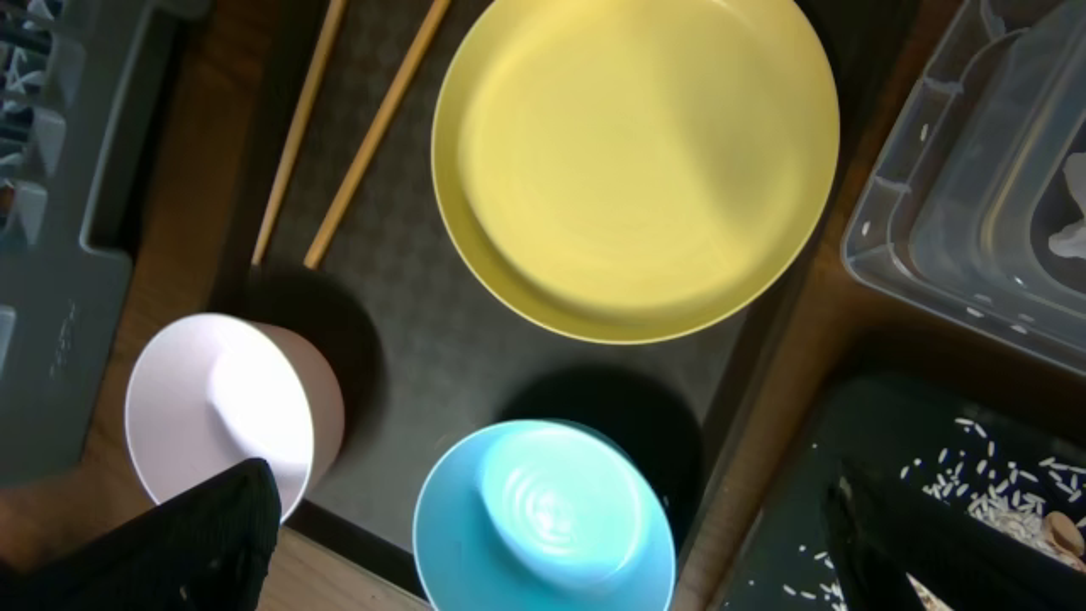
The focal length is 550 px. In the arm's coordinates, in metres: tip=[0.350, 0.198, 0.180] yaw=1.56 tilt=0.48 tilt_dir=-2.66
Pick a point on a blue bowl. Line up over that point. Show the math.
Blue bowl: pixel (506, 557)
Going straight down, the gripper lands at: (628, 368)
Gap right in the image ≈ -0.062 m
Gap up in the image ≈ -0.101 m
Image right, in the arm's axes = (cos(yaw), sin(yaw)) = (cos(1.56), sin(1.56)) = (0.011, 1.000)
Image up, in the arm's axes = (-sin(yaw), cos(yaw)) = (-1.000, 0.011)
Move = gap right × image right + gap up × image up = -0.062 × (0.011, 1.000) + (-0.101) × (-1.000, 0.011) = (0.100, -0.063) m
New position = tip + move = (0.350, 0.198) + (0.100, -0.063) = (0.450, 0.135) m
Distance to move = √(0.100² + (-0.063)²) = 0.118 m
Lined up before the move (within 0.02 m)? 0.118 ≥ 0.02, so no
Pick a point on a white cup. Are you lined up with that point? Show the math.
White cup: pixel (235, 399)
Going straight down, the gripper lands at: (628, 368)
Gap right in the image ≈ -0.234 m
Gap up in the image ≈ -0.027 m
Image right, in the arm's axes = (cos(yaw), sin(yaw)) = (cos(1.56), sin(1.56)) = (0.011, 1.000)
Image up, in the arm's axes = (-sin(yaw), cos(yaw)) = (-1.000, 0.011)
Move = gap right × image right + gap up × image up = -0.234 × (0.011, 1.000) + (-0.027) × (-1.000, 0.011) = (0.024, -0.234) m
New position = tip + move = (0.350, 0.198) + (0.024, -0.234) = (0.374, -0.036) m
Distance to move = √(0.024² + (-0.234)²) = 0.235 m
Lined up (within 0.02 m)? 0.235 ≥ 0.02, so no
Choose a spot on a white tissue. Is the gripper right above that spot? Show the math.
White tissue: pixel (1069, 240)
Going straight down, the gripper lands at: (628, 368)
Gap right in the image ≈ 0.175 m
Gap up in the image ≈ 0.059 m
Image right, in the arm's axes = (cos(yaw), sin(yaw)) = (cos(1.56), sin(1.56)) = (0.011, 1.000)
Image up, in the arm's axes = (-sin(yaw), cos(yaw)) = (-1.000, 0.011)
Move = gap right × image right + gap up × image up = 0.175 × (0.011, 1.000) + 0.059 × (-1.000, 0.011) = (-0.057, 0.176) m
New position = tip + move = (0.350, 0.198) + (-0.057, 0.176) = (0.293, 0.374) m
Distance to move = √((-0.057)² + 0.176²) = 0.185 m
Lined up (within 0.02 m)? 0.185 ≥ 0.02, so no
